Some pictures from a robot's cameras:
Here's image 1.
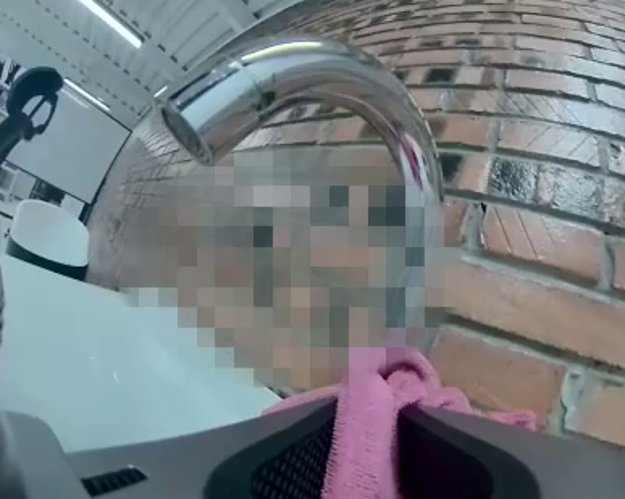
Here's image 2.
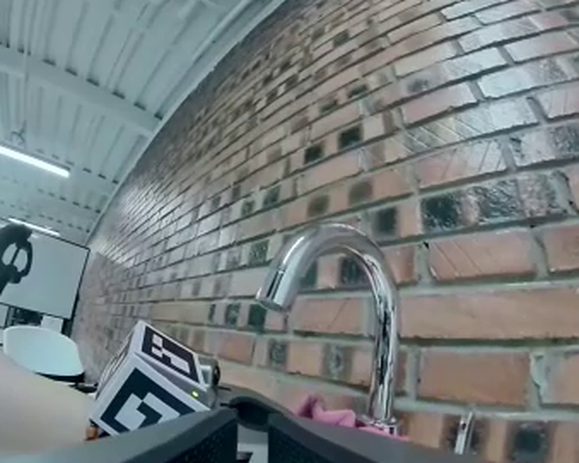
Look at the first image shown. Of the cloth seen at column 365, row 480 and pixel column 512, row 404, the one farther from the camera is pixel column 512, row 404.
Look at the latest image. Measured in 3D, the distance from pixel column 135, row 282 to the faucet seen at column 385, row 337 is 109.7 cm.
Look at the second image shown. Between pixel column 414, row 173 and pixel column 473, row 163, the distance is 7.8 cm.
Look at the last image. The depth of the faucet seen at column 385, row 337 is 20.8 cm.
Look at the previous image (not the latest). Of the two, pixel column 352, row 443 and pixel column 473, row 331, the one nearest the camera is pixel column 352, row 443.
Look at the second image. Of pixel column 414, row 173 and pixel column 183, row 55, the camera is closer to pixel column 414, row 173.
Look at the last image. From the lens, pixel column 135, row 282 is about 99.1 cm away.
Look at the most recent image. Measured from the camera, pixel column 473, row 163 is 29.5 cm away.
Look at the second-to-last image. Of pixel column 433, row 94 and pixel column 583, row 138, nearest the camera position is pixel column 583, row 138.
